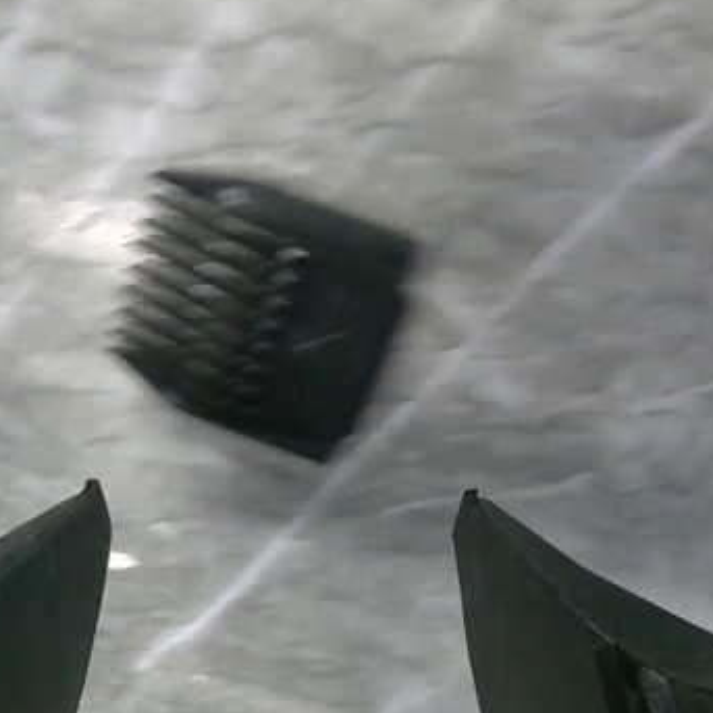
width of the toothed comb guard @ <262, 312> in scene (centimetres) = 5
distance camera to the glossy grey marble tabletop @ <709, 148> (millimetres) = 144
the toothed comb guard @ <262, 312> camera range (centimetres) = 16
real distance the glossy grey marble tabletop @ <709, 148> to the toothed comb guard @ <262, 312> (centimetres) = 9
